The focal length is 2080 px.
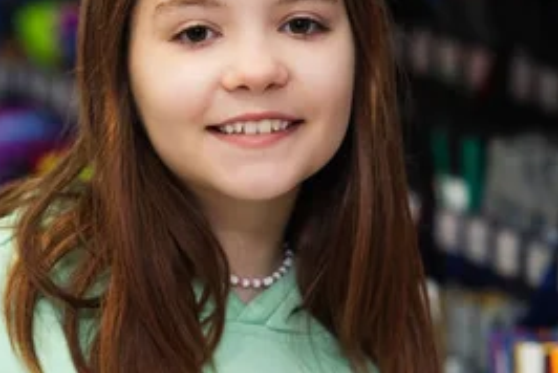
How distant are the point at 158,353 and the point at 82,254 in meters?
0.12

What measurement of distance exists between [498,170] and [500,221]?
0.08 meters

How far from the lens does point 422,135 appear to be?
9.61 feet

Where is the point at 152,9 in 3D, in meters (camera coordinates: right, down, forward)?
(-0.12, -0.17, 1.96)

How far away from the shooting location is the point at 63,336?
1.99m

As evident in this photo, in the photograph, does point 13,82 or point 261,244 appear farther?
point 13,82

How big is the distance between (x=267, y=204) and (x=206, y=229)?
0.26ft

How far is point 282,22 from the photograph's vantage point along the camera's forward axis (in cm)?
196

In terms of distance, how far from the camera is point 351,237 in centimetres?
212

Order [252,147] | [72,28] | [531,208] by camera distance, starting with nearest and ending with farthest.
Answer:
1. [252,147]
2. [531,208]
3. [72,28]

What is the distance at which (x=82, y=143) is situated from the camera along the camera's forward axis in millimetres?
2053

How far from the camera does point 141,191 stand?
200cm

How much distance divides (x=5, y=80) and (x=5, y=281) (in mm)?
2118

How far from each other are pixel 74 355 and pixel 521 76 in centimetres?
107

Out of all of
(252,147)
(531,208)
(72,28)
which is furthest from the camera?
(72,28)

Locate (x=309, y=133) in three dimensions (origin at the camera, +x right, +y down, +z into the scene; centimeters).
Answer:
(3, -5, 196)

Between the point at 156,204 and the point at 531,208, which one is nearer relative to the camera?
the point at 156,204

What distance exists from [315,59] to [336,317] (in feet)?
1.02

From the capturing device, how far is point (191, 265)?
6.71ft

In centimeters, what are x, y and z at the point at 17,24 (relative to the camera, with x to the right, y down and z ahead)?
(-50, -31, 401)

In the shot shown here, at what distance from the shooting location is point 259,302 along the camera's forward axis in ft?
6.89

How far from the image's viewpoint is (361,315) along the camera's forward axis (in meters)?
2.13
